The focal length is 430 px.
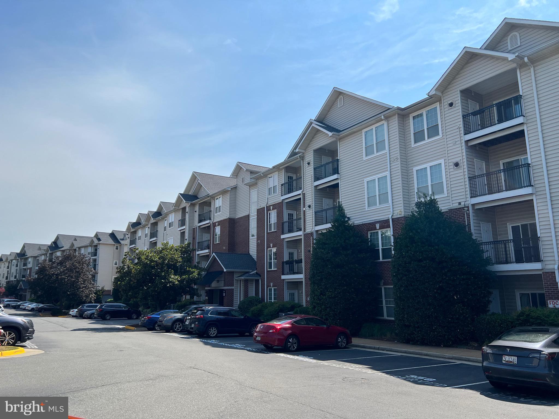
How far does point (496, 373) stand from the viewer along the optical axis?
9.34 m

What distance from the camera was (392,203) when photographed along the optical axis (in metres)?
22.1

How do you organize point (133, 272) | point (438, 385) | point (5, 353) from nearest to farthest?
point (438, 385), point (5, 353), point (133, 272)

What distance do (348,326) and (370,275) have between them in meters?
2.77

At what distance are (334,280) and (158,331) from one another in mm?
11871

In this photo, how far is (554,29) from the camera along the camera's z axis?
17.1 metres

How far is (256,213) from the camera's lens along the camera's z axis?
3512cm

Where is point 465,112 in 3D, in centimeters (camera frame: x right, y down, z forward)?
(866, -450, 1988)

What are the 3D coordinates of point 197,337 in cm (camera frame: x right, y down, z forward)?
(-418, 650, 2180)

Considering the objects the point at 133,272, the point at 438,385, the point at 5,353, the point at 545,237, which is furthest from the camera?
the point at 133,272

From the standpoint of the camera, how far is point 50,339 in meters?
19.6

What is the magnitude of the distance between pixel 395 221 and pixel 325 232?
145 inches

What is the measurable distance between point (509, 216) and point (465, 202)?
2234 millimetres

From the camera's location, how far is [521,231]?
18.7m

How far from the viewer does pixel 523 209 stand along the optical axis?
18.7 metres

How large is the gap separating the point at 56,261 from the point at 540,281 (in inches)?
1952

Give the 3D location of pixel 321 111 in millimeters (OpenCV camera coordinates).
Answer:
(2739, -6420, 28141)

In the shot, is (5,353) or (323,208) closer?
(5,353)

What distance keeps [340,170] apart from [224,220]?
52.3 ft

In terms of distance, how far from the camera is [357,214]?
24156 millimetres

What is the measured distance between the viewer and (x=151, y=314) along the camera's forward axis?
26141 mm

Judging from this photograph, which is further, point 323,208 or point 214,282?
point 214,282

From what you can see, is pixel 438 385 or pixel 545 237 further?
pixel 545 237
